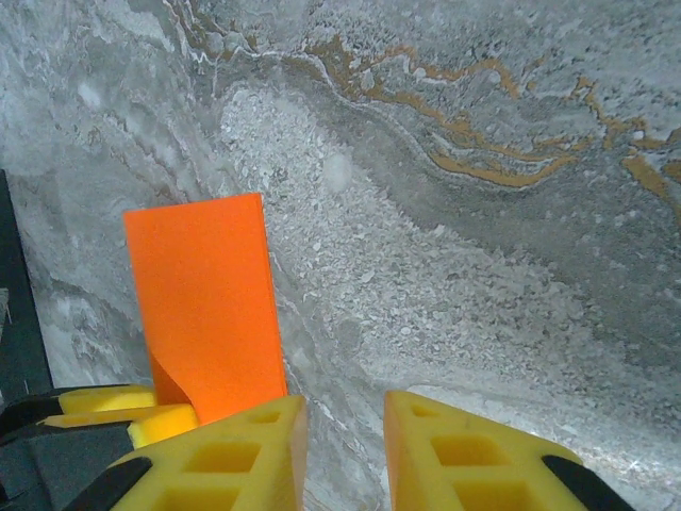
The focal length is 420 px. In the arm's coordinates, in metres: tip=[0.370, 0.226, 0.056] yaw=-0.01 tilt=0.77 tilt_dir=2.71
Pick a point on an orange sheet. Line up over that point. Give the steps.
Orange sheet: at (202, 272)
Spot straight below the gripper: (433, 360)
Error right in the picture ~ -0.112 m
Error up in the picture ~ 0.015 m
Picture right, in the arm's axes = (cos(yaw), sin(yaw)) = (cos(-0.01), sin(-0.01)) = (1.000, -0.010)
Picture up, in the arm's axes = (-sin(yaw), cos(yaw)) = (0.010, 1.000)
Move = error right * picture right + error up * picture up = -0.112 * (1.000, -0.010) + 0.015 * (0.010, 1.000) = (-0.112, 0.016) m
Target = tip + move = (0.370, 0.226) + (-0.112, 0.016) = (0.258, 0.242) m
Distance to move = sqrt((-0.112)**2 + 0.016**2) = 0.113 m
Lined up to begin with (within 0.02 m)? 0.113 >= 0.02, so no
